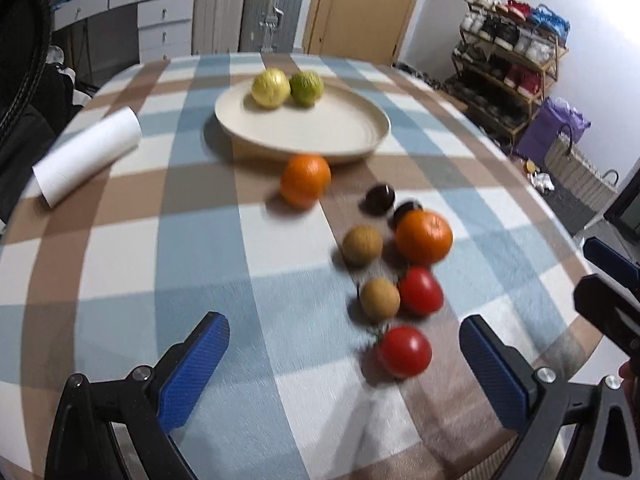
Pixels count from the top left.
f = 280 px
Is the small round orange citrus fruit @ (424, 237) to the left or right of the white paper-towel roll in the image?
Answer:
right
Answer up or down. In the frame, which way is the white paper-towel roll from the small round orange citrus fruit @ (424, 237)?
Answer:
up
In the picture, would the green fruit @ (307, 85) be moved right or left to get to the white paper-towel roll?
Answer:
left
Hey, the place where the round cream-white plate @ (344, 127) is: how would the small round orange citrus fruit @ (424, 237) have to move to get there, in the camera's left/right, up/down and forward/back?
Answer:
left by 5.3 cm, up by 12.9 cm, forward by 13.0 cm
If the robot picked up the white paper-towel roll and carried it to the round cream-white plate @ (344, 127), would that object end up farther from the camera or closer to it than where it started?
Answer:
farther
Quick check: is the small round orange citrus fruit @ (424, 237) less than 9 cm wide?
Answer:
yes
